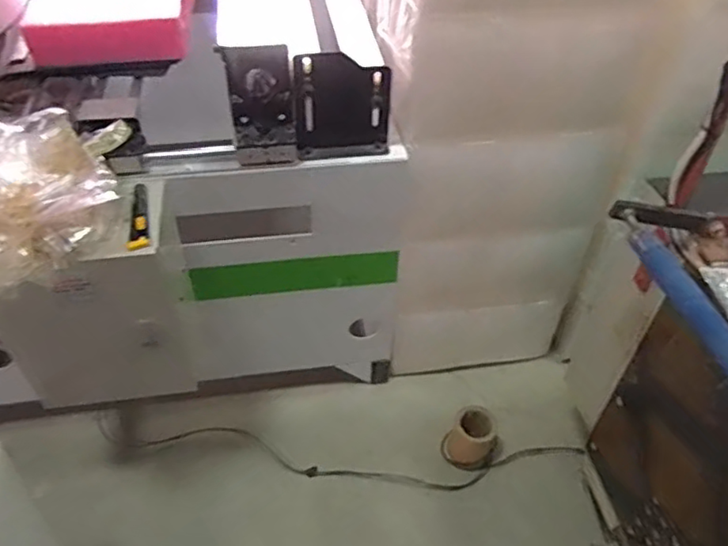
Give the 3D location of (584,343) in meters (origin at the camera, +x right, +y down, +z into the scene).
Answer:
(0.578, 0.184, 1.596)

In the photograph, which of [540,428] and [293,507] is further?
[540,428]

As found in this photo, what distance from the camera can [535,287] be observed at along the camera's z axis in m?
1.51

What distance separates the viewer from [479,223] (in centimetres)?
130.1

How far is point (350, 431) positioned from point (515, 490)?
484mm

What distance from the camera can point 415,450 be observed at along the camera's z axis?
69.50 inches

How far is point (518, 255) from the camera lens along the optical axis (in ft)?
4.57

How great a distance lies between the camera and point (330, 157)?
45.90 inches

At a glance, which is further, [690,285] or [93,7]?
[93,7]

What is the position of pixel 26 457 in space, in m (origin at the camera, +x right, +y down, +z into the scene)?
(-0.760, 0.416, 1.370)

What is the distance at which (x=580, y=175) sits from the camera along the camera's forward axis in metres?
1.24

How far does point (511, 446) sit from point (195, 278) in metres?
1.01

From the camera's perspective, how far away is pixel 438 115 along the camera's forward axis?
1.17 metres

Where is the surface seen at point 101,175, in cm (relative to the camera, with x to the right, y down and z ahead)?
(-43.0, -16.0, 99.8)

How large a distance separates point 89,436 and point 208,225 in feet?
2.48

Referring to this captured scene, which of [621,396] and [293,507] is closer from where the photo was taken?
[621,396]

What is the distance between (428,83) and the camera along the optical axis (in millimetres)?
1119

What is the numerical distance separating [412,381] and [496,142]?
758mm

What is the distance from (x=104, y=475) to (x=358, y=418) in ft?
2.15

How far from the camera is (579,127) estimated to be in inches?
45.81

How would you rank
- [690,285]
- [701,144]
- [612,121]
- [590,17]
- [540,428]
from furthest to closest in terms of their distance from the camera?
[540,428] > [612,121] > [590,17] > [701,144] > [690,285]

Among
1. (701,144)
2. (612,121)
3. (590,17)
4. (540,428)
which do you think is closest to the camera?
(701,144)

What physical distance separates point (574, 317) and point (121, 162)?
115.1 centimetres
